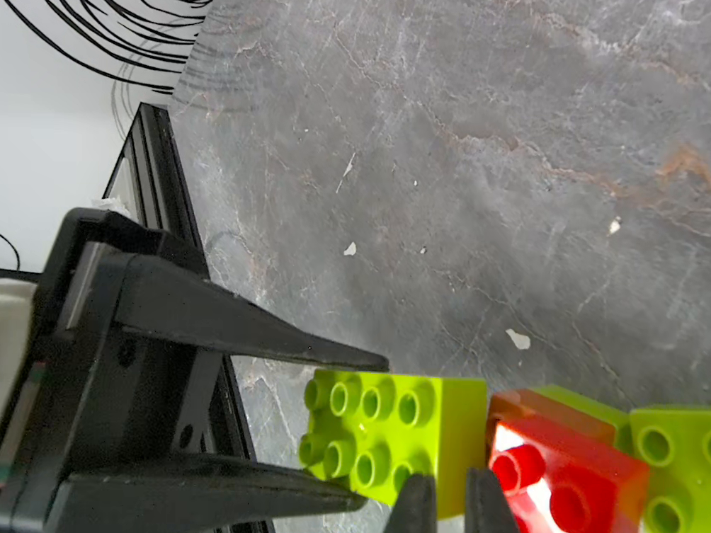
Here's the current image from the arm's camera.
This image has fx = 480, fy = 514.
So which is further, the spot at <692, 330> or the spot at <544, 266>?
the spot at <544, 266>
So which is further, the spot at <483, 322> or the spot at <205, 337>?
the spot at <483, 322>
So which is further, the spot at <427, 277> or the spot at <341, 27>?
the spot at <341, 27>
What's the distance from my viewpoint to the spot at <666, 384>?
134 mm
